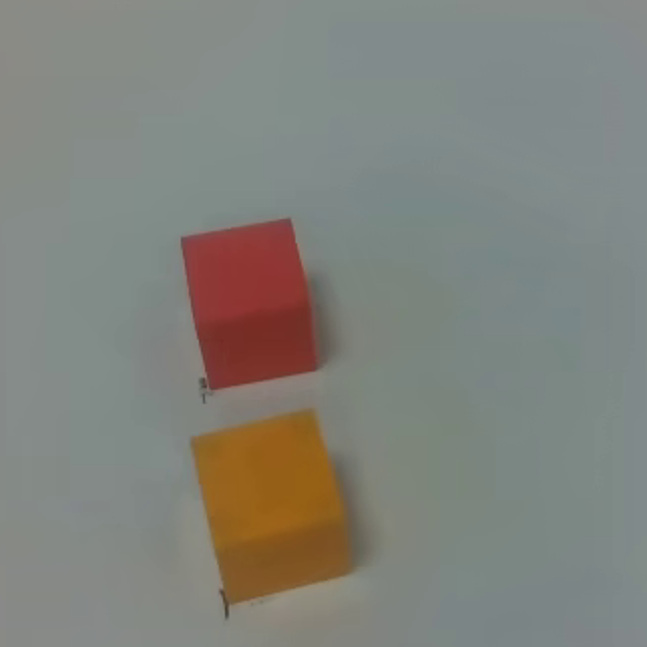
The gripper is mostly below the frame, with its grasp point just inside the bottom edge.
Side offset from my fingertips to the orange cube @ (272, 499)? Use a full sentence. Taken left-right from the claw, the orange cube @ (272, 499) is located 0.5 inches left.
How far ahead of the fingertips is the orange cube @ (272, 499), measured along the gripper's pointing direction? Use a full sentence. Measured along the approach axis, the fingertips are short of the orange cube @ (272, 499) by 8.9 inches.
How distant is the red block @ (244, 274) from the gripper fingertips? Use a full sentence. Distance from the claw tips to the red block @ (244, 274) is estimated at 12.2 inches.
